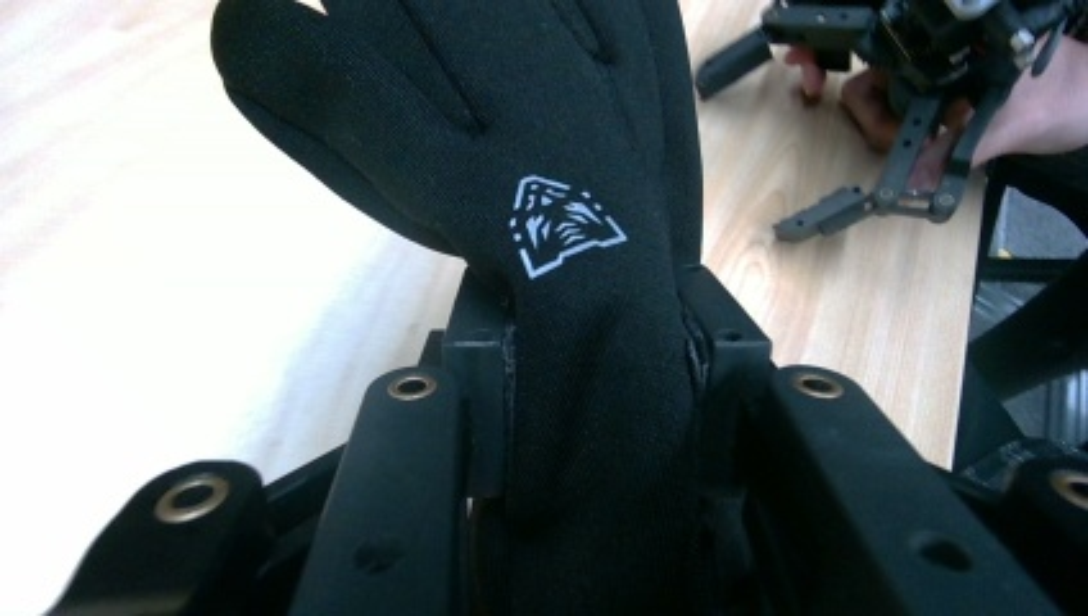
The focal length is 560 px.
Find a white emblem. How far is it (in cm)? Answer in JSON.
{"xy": [560, 229], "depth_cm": 8.7}
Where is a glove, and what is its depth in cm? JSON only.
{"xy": [514, 168], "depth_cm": 9.0}
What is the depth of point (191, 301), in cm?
20.1
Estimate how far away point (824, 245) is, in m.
0.290
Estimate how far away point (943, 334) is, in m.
0.282
